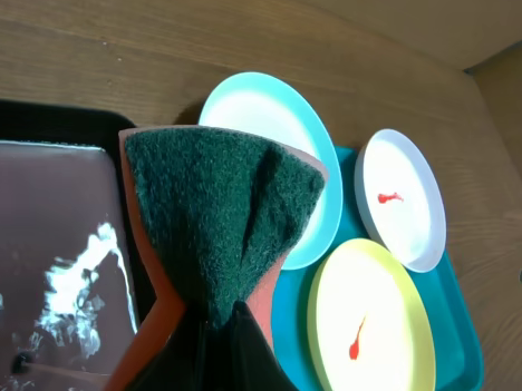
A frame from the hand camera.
- Would the turquoise tray at (x=457, y=351) have to move leftward in the picture to reach its centre?
(A) yes
(B) no
- A
- Scanning sideways across the image, starting from which edge, left or right, would the white plate at (x=398, y=197) turn up sooner?
(A) left
(B) right
- B
